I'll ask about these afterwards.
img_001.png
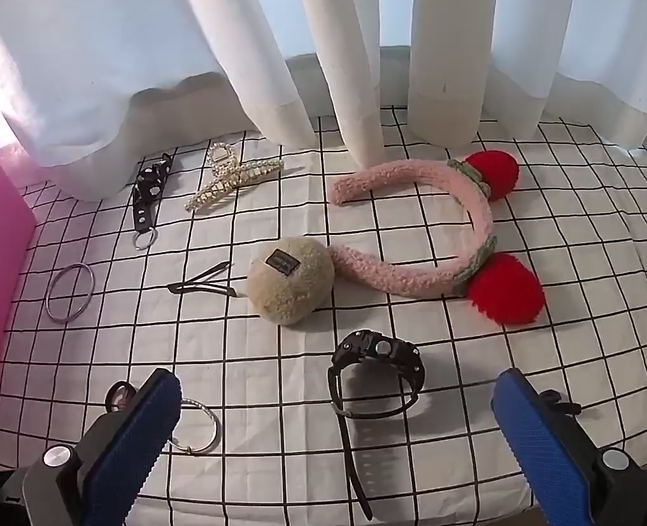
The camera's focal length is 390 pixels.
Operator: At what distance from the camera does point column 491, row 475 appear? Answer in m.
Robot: 0.241 m
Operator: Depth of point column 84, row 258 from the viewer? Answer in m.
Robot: 0.394 m
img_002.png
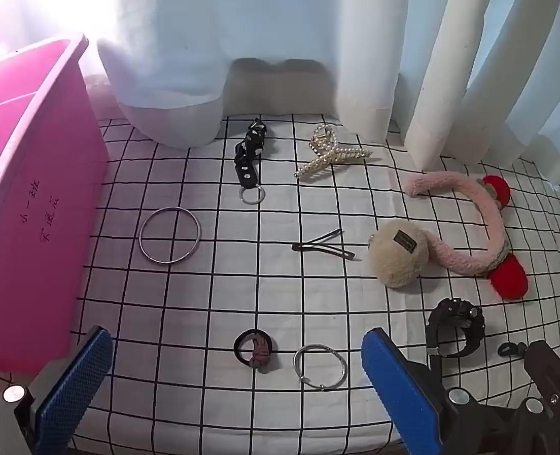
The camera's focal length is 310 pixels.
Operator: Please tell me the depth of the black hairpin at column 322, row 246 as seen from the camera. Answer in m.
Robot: 0.348 m
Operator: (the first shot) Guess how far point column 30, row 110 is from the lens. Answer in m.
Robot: 0.316 m
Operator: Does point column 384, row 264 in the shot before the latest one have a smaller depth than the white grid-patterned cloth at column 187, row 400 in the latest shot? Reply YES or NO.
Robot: NO
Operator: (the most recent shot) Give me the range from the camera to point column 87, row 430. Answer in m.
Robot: 0.220 m
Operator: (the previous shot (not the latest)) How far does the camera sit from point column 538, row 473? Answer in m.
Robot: 0.073 m
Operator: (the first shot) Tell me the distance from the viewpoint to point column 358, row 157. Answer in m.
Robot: 0.406 m
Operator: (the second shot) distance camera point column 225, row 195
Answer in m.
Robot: 0.368 m
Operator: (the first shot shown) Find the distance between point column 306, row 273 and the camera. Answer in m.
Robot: 0.306 m
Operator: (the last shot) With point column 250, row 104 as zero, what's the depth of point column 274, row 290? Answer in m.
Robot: -0.110 m
